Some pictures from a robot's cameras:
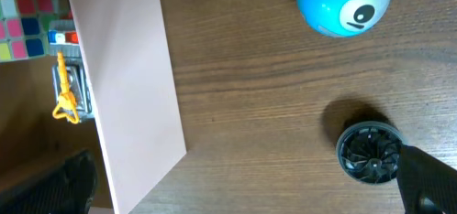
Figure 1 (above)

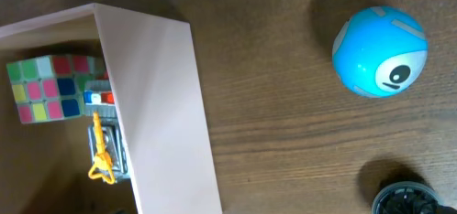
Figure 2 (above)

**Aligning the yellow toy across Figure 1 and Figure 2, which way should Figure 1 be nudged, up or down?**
down

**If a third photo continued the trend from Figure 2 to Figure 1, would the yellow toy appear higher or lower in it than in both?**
higher

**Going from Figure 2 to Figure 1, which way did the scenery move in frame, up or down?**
up

